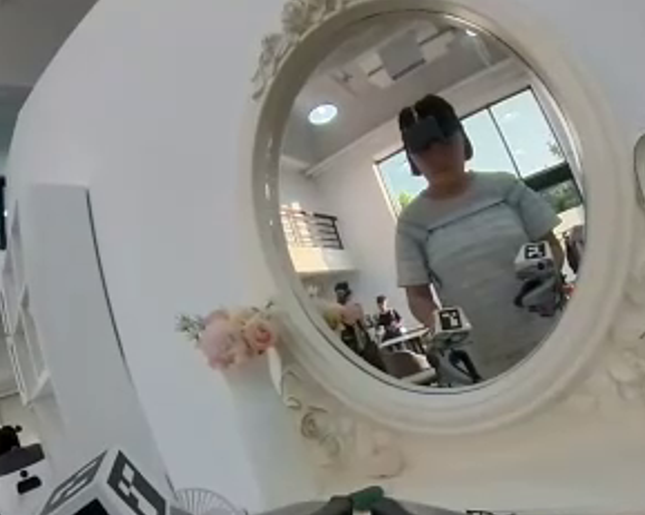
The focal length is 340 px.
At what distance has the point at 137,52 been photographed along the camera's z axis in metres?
0.971

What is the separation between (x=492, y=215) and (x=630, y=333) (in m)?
0.222

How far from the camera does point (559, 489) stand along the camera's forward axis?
24.2 centimetres

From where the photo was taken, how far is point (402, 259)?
1.605 ft

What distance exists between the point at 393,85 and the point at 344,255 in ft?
0.896

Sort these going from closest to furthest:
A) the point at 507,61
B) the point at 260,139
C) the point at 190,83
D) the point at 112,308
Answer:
the point at 507,61, the point at 260,139, the point at 190,83, the point at 112,308

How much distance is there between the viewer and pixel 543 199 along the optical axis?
1.209ft

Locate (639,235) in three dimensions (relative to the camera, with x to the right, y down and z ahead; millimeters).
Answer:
(332, -42, 276)

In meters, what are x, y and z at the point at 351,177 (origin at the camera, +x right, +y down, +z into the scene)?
(0.045, -0.129, 0.542)

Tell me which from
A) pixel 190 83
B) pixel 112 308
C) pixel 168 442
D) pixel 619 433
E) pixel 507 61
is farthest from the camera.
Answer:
pixel 112 308

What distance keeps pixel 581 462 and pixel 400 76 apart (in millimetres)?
577

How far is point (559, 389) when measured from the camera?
309mm

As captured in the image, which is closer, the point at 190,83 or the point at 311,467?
the point at 311,467

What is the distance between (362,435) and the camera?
0.473 metres

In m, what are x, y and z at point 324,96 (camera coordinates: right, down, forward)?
(0.000, -0.272, 0.565)

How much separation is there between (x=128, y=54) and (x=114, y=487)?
129.7cm

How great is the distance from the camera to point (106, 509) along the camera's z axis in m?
0.135

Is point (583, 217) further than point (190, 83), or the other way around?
point (190, 83)

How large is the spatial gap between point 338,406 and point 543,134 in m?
0.483

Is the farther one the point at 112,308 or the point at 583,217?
the point at 112,308

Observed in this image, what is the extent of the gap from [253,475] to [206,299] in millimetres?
400

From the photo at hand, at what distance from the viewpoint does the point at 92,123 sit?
3.935 feet

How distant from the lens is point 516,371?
35.8 centimetres
